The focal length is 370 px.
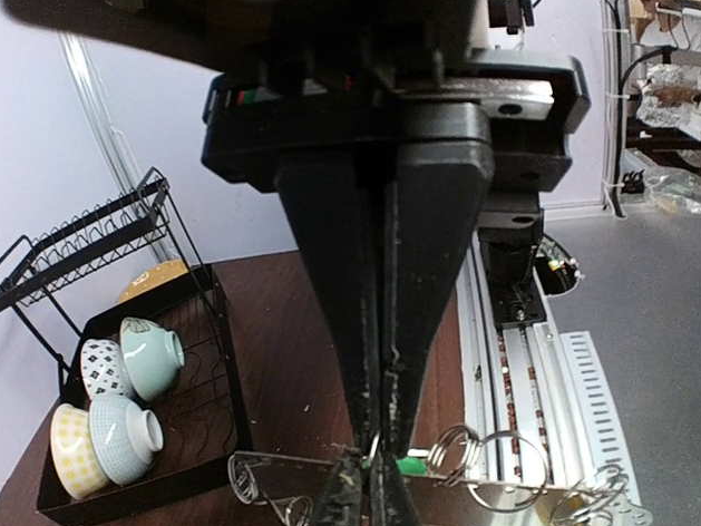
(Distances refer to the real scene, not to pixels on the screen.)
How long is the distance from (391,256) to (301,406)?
1.270ft

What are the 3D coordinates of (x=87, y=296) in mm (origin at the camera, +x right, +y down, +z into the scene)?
(-549, 66, 649)

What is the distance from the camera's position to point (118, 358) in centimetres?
43.2

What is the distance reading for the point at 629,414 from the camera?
28.8 centimetres

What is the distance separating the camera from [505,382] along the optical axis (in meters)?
0.38

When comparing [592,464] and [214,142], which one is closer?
[214,142]

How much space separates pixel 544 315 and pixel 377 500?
1.428 feet

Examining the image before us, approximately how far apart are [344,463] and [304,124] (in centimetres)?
8.0

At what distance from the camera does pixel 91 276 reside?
666 millimetres

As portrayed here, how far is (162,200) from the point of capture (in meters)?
0.45

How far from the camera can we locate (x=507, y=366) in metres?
0.39

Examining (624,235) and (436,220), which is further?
(624,235)

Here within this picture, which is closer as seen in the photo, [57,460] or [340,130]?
[340,130]

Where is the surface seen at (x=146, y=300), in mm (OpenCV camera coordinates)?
(-374, 66, 617)

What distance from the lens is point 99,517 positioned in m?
0.29

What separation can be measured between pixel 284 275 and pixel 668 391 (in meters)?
0.61

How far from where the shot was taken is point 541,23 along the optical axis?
46.9 cm
